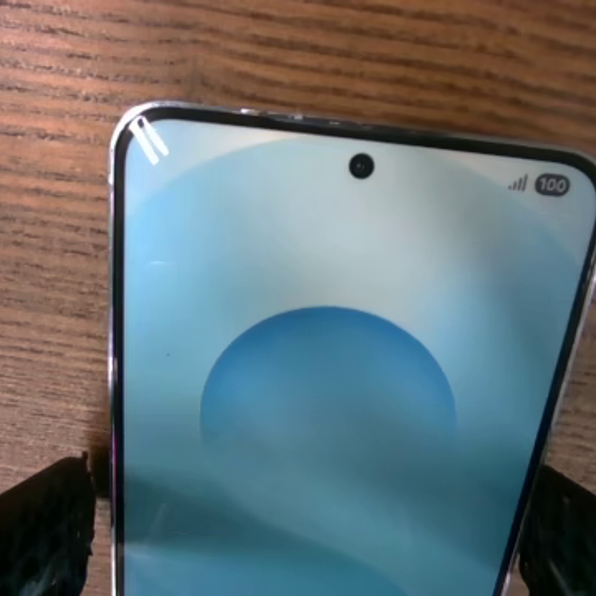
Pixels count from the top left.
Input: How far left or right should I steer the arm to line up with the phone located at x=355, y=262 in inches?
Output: right by 0.3
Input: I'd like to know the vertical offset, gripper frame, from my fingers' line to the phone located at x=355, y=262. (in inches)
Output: up by 1.7
